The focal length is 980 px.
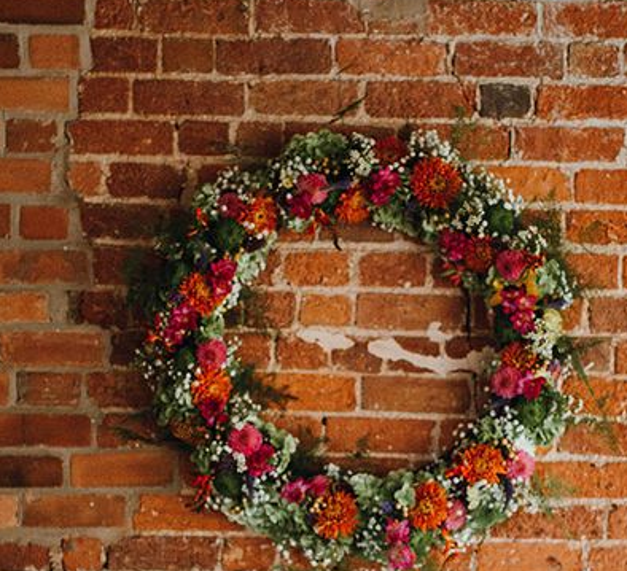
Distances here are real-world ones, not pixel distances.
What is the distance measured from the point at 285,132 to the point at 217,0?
0.32m

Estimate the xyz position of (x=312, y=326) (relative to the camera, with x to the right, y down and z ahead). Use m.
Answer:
(0.00, 0.09, 2.10)

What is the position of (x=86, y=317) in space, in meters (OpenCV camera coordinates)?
(-0.48, 0.07, 2.10)

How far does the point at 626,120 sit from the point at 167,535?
4.34 ft

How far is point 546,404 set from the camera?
77.8 inches

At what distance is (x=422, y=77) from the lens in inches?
81.2

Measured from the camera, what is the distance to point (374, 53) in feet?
6.77

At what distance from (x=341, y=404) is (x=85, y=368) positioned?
1.81 feet

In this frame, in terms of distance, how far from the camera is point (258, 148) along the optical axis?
6.80ft

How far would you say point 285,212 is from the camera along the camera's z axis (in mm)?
2001

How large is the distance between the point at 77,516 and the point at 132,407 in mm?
262

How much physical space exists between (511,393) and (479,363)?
0.13 m

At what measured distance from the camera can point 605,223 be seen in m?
2.06

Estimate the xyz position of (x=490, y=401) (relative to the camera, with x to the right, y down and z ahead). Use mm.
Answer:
(365, 237, 2012)

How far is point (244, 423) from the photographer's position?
200 cm

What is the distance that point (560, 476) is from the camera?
2.10m

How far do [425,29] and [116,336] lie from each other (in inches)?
36.6

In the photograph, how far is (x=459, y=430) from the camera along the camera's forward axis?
2059mm
